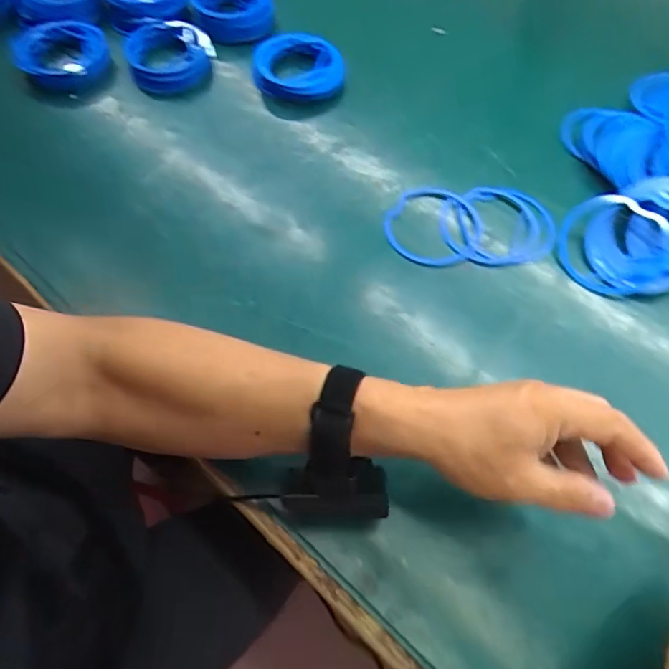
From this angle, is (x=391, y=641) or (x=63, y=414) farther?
(x=391, y=641)

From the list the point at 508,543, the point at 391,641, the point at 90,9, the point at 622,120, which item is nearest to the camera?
the point at 391,641

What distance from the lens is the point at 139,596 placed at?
508 millimetres

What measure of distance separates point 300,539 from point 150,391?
15.4 centimetres

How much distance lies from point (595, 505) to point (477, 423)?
84 millimetres

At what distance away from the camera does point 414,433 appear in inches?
11.97

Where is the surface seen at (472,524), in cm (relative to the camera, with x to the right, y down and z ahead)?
(10.6, 14.5, 39.8)

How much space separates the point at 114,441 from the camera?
1.178ft

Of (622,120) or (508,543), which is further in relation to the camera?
(622,120)

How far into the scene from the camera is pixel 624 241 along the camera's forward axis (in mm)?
506

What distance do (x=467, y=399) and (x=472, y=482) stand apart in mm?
48

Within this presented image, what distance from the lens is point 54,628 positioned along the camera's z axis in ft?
1.359

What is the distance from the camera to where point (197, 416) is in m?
0.330

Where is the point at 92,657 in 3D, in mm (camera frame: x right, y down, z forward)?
(-208, 277, 444)

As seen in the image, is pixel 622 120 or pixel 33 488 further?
pixel 622 120

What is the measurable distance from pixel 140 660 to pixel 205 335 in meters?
0.348

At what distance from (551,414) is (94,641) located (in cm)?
42.6

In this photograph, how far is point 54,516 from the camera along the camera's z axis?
0.462 m

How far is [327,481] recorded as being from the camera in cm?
33.9

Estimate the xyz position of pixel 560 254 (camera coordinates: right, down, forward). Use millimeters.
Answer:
(226, -80, 521)

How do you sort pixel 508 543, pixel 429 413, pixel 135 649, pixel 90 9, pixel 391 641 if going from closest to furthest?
pixel 429 413
pixel 391 641
pixel 508 543
pixel 135 649
pixel 90 9

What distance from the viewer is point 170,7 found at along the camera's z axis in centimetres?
63.7

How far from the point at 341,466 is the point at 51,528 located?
29.3 centimetres
